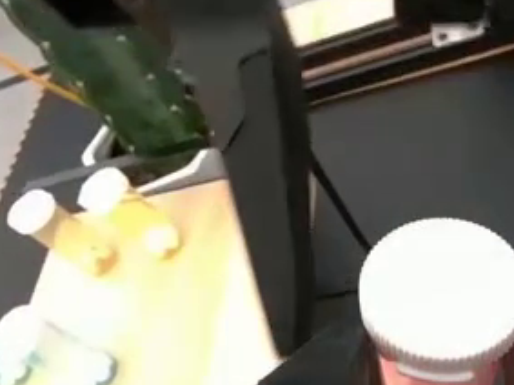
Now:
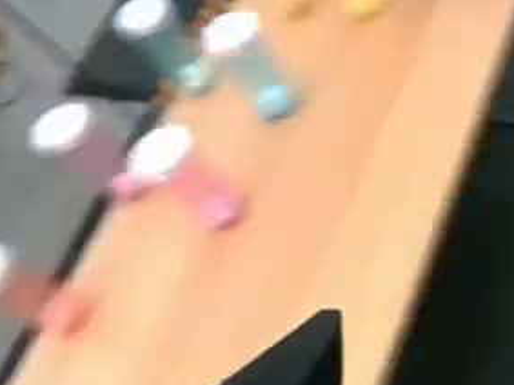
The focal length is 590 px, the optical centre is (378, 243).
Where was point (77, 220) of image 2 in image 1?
out of view
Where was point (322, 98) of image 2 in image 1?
[143, 350]
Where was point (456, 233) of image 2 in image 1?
out of view
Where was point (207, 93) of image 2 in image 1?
[28, 378]
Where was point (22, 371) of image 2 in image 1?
out of view
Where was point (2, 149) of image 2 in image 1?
out of view
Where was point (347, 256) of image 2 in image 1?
out of view
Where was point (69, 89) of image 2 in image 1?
out of view
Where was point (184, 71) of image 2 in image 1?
out of view
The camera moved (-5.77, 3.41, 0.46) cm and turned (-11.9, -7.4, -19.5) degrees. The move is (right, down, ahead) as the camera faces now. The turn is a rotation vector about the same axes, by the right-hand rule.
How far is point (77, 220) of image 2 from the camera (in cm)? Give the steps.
Match in image 1: out of view, so can't triangulate
Depth by eye ~ 175.5 cm
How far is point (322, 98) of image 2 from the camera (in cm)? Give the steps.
Match in image 1: (143, 350)
Lens distortion: small
With the camera's turn undone = (143, 350) rotated by (11.9, 7.4, 19.5) degrees = (226, 159)
Shift in x = 226 - 322 = -96 px
Pixels from centre = 226 - 378 = -152 px
Depth = (focal length * move right - pixels from centre * move ahead) / shift = (590 * (-5.77) - (-152) * 0.46) / (-96) = (-3404.3 - (-69.92)) / (-96) = -3334.38 / (-96) = 34.7 cm
